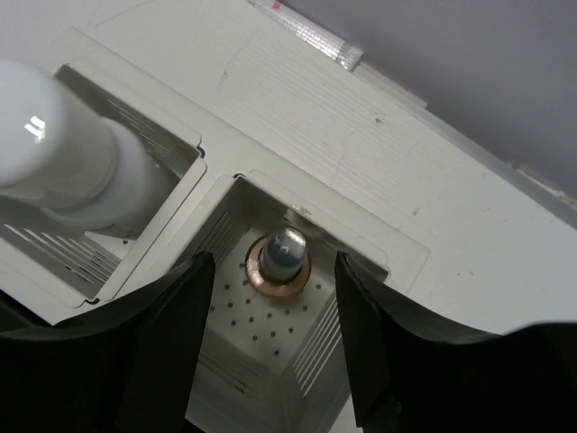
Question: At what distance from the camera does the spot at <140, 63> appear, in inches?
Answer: Depth: 11.6in.

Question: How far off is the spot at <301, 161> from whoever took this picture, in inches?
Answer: Roughly 11.2in.

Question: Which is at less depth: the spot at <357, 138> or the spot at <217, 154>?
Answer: That would be the spot at <217, 154>.

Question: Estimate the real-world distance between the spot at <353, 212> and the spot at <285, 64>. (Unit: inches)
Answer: Straight line: 7.9in.

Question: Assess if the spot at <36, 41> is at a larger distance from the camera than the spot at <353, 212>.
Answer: yes

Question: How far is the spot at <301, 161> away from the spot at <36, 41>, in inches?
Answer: Roughly 9.7in.

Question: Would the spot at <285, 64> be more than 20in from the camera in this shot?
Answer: no

